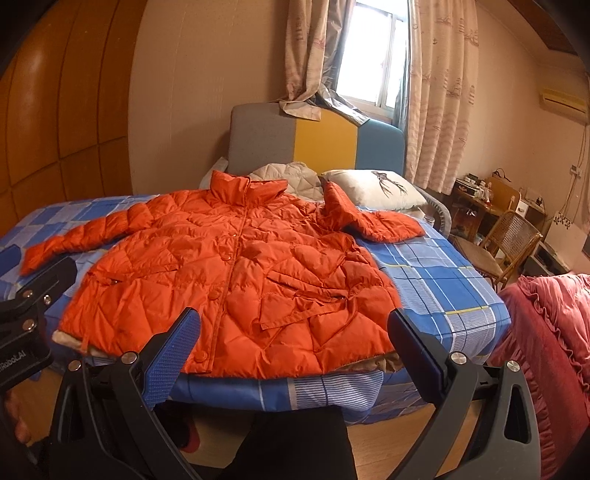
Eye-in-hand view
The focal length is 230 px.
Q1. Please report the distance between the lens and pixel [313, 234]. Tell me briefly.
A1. The distance between the lens and pixel [313, 234] is 19.7 inches.

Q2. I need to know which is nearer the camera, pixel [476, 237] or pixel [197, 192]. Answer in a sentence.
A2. In the depth comparison of pixel [476, 237] and pixel [197, 192], the closer one is pixel [197, 192].

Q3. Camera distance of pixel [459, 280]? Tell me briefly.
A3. The image puts pixel [459, 280] at a depth of 18.6 inches.

